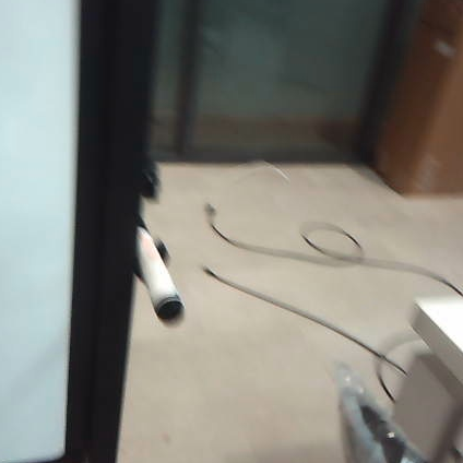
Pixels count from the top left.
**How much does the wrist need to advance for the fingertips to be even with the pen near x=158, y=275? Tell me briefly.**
Close to 15 centimeters.

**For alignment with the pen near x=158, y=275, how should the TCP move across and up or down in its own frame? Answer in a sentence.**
Shift 1 centimeter left and 10 centimeters down.

